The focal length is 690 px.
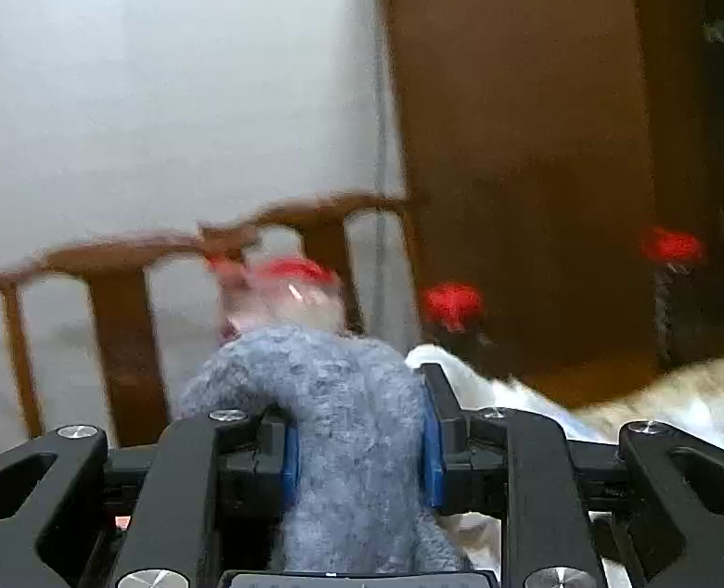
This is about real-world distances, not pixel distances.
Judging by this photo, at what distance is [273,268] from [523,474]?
0.603 meters

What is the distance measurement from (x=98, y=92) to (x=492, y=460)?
1493 millimetres

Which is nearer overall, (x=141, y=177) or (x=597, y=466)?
(x=597, y=466)

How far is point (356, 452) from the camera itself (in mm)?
112

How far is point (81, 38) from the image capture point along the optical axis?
4.443 feet

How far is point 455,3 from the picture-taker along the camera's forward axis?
4.634ft

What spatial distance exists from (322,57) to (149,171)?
51.6cm

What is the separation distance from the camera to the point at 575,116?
1.154 metres

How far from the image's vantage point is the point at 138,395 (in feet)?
3.779

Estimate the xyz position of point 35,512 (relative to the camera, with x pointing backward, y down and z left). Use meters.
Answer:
(-0.073, 0.027, 0.038)

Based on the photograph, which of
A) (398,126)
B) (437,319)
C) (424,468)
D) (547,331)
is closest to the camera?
(424,468)

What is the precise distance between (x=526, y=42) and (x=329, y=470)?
1266mm

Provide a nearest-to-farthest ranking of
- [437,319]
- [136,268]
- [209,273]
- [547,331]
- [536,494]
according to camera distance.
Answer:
[536,494] < [437,319] < [136,268] < [547,331] < [209,273]

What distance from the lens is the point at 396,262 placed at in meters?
1.733

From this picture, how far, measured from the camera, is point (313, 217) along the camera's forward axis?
143.3cm

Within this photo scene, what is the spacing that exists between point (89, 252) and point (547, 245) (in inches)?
33.31

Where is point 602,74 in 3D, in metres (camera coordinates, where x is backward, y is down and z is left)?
(-1.062, -0.357, -0.402)

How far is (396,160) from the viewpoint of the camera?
1.758m

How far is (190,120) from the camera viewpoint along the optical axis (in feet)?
4.940

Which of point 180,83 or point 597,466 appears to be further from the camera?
point 180,83

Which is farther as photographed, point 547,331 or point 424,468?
point 547,331

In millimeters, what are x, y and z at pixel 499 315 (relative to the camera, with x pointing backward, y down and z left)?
(-1532, 51, -307)

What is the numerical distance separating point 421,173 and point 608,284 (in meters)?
0.677
